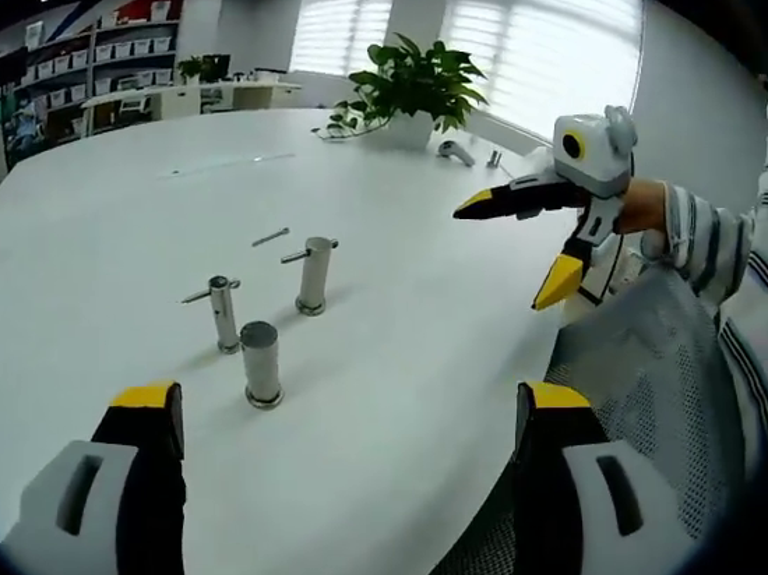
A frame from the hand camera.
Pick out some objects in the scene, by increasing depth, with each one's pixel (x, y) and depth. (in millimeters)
1. silver metal cylinder: [259, 341], 139 mm
2. silver metal cylinder: [219, 288], 165 mm
3. green potted plant: [411, 90], 714 mm
4. green potted plant: [190, 69], 2387 mm
5. white storage bin: [141, 46], 2863 mm
6. white storage bin: [144, 78], 3215 mm
7. white storage bin: [161, 77], 3414 mm

